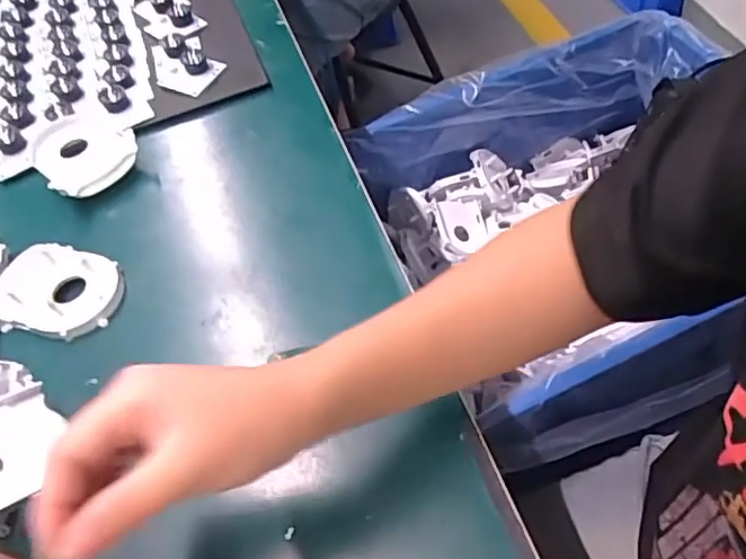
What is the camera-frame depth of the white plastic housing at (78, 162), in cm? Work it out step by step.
Edge pixels: (32, 156), (137, 156)
Actual size parallel to the image plane ≈ 8.5 cm
Size in pixels = 137 − 32 = 105 px
Focal length ≈ 660 px
Distance = focal length × actual size ÷ size in pixels = 660 × 8.5 ÷ 105 = 53.4 cm
